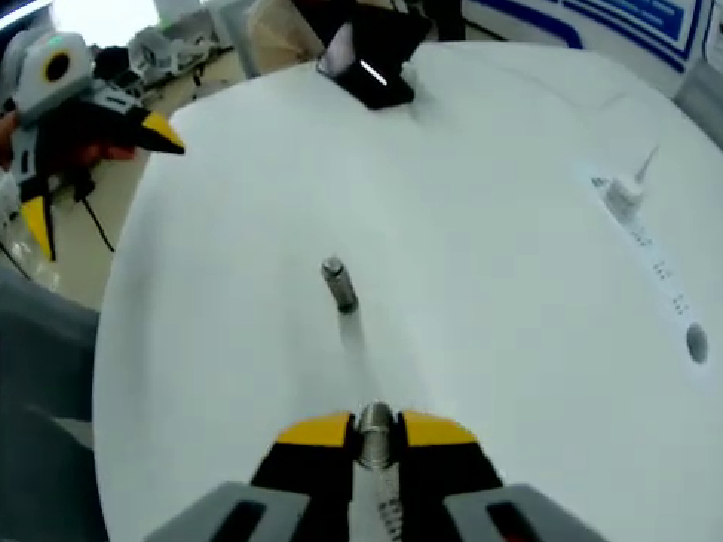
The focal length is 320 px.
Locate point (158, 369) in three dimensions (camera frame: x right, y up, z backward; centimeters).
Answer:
(-18.0, -8.6, -22.3)

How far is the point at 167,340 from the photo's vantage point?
236 mm

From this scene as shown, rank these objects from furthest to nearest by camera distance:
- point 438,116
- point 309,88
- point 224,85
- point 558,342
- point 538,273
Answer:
point 224,85 > point 309,88 > point 438,116 > point 538,273 > point 558,342

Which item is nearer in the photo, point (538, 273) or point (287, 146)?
point (538, 273)

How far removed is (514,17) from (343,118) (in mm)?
3027

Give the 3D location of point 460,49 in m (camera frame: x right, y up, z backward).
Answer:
(0.197, 0.452, -0.494)

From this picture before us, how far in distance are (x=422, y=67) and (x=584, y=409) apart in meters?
0.536

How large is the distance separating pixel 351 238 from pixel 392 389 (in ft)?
0.433

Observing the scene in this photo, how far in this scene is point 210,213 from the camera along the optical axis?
312 mm

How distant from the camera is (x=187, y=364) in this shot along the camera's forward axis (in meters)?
0.223

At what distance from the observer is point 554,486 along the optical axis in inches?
5.56

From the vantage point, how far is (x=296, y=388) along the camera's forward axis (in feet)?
0.674

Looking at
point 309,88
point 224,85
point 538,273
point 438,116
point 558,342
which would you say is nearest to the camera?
point 558,342

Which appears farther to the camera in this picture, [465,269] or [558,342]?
[465,269]

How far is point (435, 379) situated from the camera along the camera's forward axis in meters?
0.197

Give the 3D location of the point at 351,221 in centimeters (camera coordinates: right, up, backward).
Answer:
(-0.9, 4.4, -27.8)

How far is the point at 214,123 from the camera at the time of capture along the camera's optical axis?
432 millimetres

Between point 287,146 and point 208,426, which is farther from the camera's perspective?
point 287,146

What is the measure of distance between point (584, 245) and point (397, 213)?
7.07 inches

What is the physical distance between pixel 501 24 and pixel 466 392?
3480 millimetres

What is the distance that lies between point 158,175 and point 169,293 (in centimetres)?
23.2

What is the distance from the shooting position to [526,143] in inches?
12.32

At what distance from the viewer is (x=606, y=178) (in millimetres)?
272
